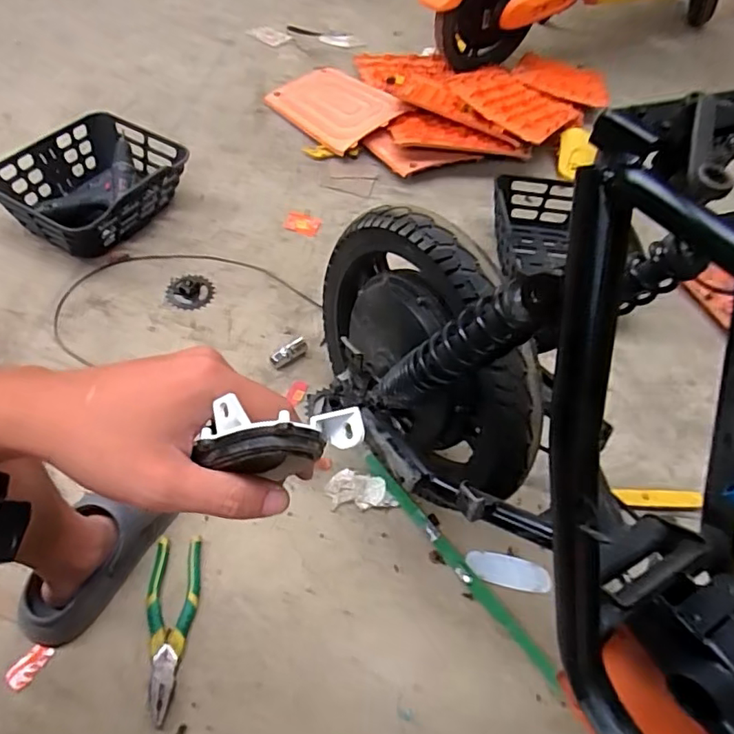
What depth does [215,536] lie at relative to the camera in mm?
748

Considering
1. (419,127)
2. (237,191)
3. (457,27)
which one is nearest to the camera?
(237,191)

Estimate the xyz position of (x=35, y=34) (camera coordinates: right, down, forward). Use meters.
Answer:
(-1.005, -1.009, 1.511)

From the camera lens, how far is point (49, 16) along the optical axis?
1540mm

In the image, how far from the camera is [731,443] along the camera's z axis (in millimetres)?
520

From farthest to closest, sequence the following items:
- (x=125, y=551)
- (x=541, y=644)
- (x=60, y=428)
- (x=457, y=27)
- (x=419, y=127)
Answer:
(x=457, y=27) → (x=419, y=127) → (x=541, y=644) → (x=125, y=551) → (x=60, y=428)

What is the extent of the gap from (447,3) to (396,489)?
4.188 feet

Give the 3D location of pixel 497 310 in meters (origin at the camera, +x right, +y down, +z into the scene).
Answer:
(0.093, -0.043, 0.409)

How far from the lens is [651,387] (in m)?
1.052

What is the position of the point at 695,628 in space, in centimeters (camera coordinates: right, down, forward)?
(25.4, 20.1, 47.6)

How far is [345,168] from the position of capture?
50.24 inches

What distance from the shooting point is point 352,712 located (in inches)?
26.52

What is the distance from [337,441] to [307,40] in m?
1.770

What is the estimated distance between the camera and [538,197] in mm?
1220

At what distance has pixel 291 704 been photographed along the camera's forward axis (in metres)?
0.669

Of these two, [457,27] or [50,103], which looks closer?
[50,103]

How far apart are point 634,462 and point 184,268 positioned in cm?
85.5

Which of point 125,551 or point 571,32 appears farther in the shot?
point 571,32

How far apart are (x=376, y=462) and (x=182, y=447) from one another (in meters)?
0.609

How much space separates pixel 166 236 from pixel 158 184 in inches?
4.41

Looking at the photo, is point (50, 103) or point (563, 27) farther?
point (563, 27)

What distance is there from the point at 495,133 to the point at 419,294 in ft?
2.816

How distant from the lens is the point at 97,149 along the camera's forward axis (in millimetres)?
1118
